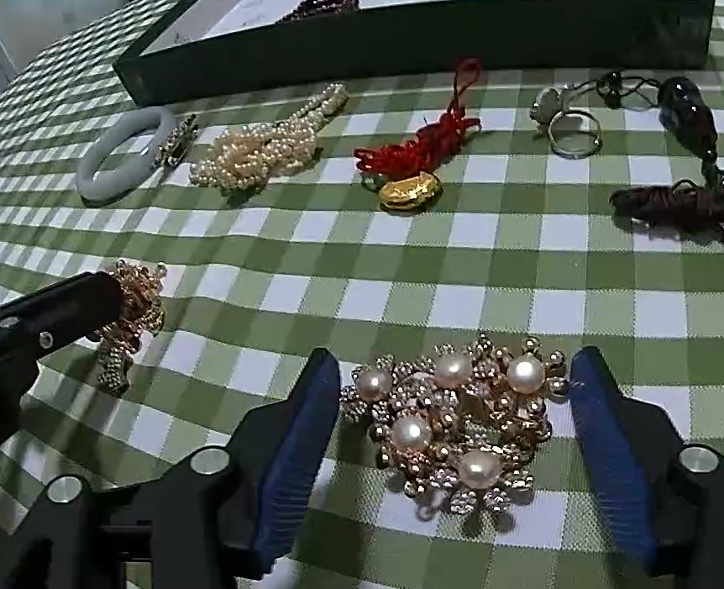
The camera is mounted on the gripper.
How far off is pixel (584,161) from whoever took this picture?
roughly 0.161 m
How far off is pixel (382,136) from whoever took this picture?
roughly 0.203 m
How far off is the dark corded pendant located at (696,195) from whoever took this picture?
roughly 0.129 m
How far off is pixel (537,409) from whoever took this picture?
roughly 0.117 m
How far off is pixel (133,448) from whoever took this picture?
roughly 0.152 m
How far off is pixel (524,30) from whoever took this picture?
roughly 0.185 m
